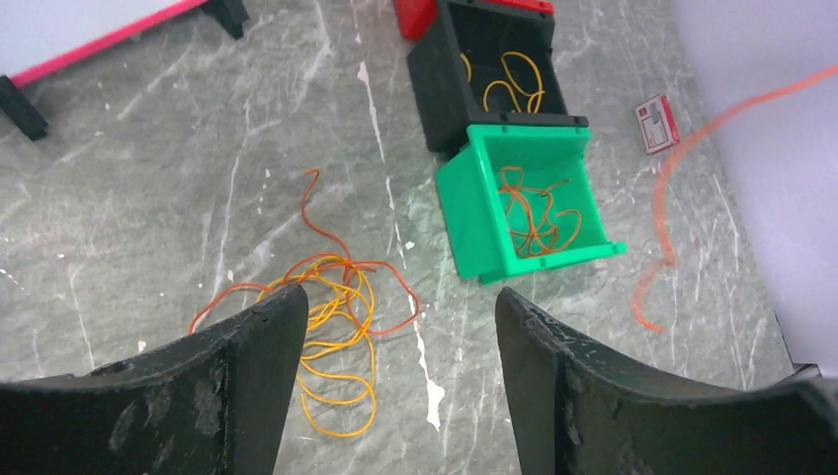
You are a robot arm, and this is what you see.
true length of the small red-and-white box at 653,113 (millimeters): 69
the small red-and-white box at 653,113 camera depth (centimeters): 56.7
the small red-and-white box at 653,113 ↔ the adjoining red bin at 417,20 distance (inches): 14.3
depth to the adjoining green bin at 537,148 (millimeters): 390
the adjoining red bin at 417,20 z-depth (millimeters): 394
